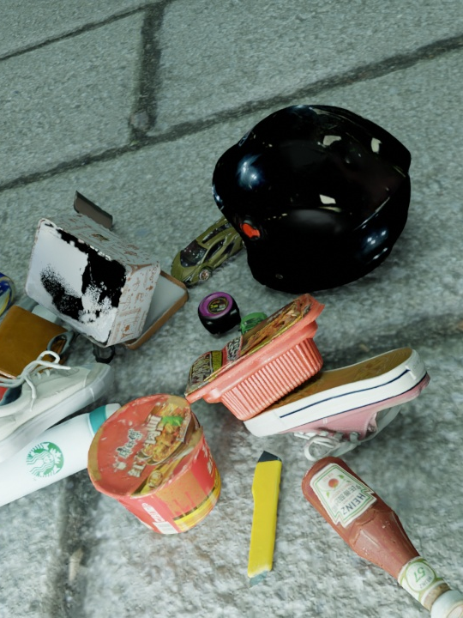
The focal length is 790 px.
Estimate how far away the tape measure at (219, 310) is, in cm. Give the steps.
Edge pixels: (207, 295), (230, 330)
Real size parallel to the image plane ≈ 5.8 cm
Size in pixels = √((230 - 207)² + (330 - 295)²) = 42 px
Depth = focal length × real size / size in pixels = 790 × 5.8 / 42 = 109.1 cm
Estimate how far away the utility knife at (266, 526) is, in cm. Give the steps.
Edge pixels: (269, 453), (257, 583)
Real size parallel to the image plane ≈ 14.4 cm
Size in pixels = √((269 - 257)² + (583 - 453)²) = 131 px
Depth = focal length × real size / size in pixels = 790 × 14.4 / 131 = 86.8 cm
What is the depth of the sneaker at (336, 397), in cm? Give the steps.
Edge pixels: (272, 435), (408, 347)
Real size parallel to the image plane ≈ 18.1 cm
Size in pixels = √((408 - 272)² + (435 - 347)²) = 162 px
Depth = focal length × real size / size in pixels = 790 × 18.1 / 162 = 88.3 cm
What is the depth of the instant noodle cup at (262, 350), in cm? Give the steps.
Edge pixels: (185, 390), (322, 308)
Real size parallel to the image plane ≈ 18.9 cm
Size in pixels = √((322 - 185)² + (390 - 308)²) = 160 px
Depth = focal length × real size / size in pixels = 790 × 18.9 / 160 = 93.3 cm
